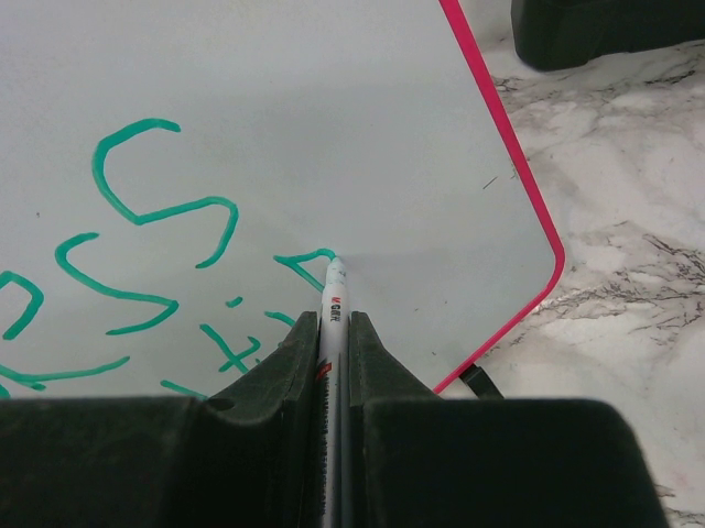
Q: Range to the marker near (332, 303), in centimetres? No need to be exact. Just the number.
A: 15
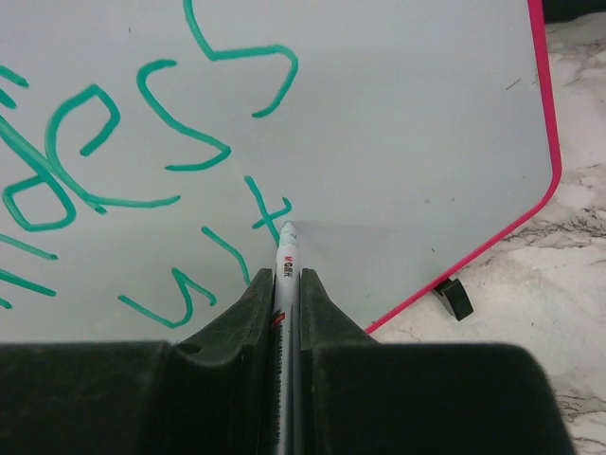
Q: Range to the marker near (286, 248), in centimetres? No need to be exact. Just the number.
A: 16
